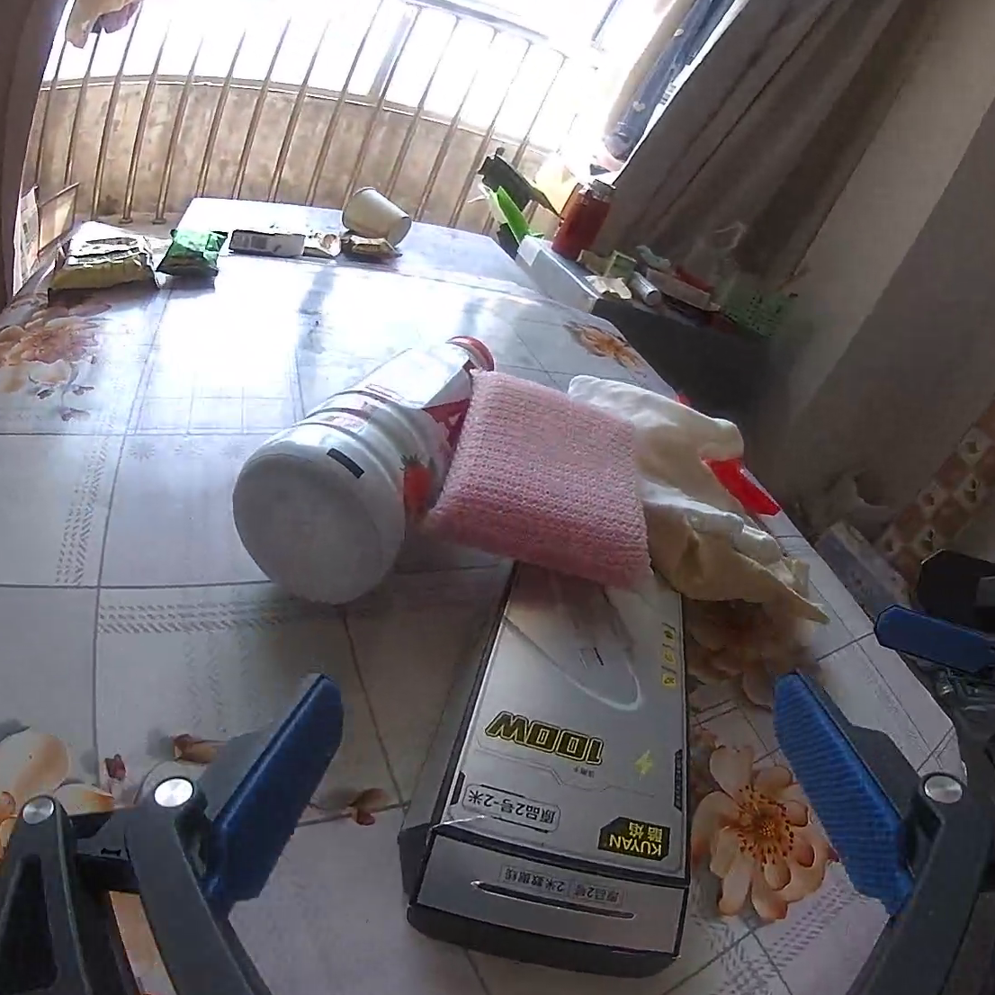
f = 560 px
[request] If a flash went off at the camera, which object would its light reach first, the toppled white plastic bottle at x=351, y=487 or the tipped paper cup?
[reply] The toppled white plastic bottle
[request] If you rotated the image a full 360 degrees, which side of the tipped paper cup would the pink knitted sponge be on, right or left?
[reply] Right
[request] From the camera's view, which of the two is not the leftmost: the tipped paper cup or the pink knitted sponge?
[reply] The pink knitted sponge
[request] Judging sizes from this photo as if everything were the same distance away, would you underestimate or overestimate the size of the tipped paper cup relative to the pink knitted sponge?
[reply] Underestimate
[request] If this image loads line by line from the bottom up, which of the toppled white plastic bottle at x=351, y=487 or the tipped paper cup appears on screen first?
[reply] The toppled white plastic bottle
